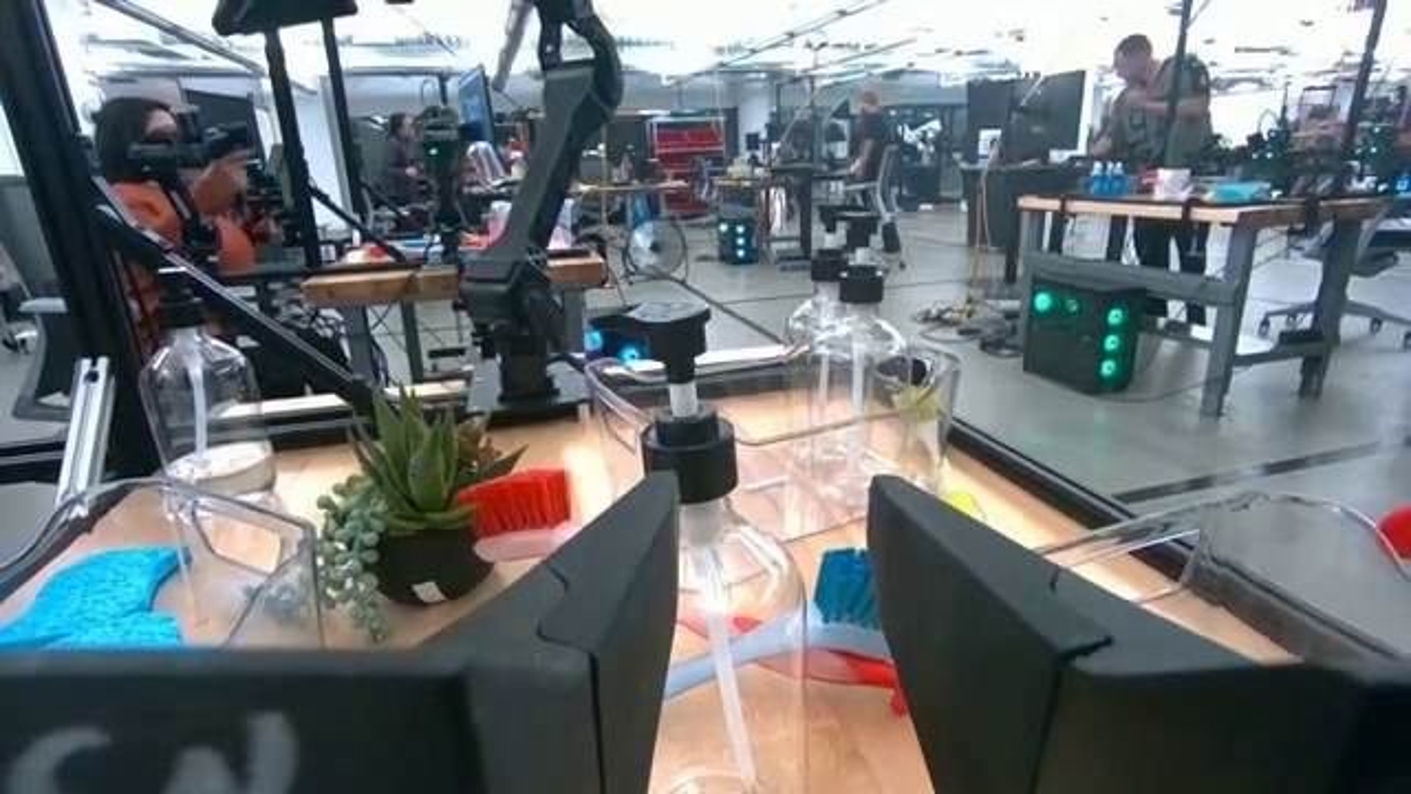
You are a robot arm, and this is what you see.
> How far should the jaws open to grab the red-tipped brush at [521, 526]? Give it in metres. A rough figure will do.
0.06 metres.
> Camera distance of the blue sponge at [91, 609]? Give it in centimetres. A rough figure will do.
42 centimetres.
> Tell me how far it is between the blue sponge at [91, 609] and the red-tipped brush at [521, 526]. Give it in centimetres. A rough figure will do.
27 centimetres.
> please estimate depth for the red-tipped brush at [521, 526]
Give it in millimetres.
394 millimetres.
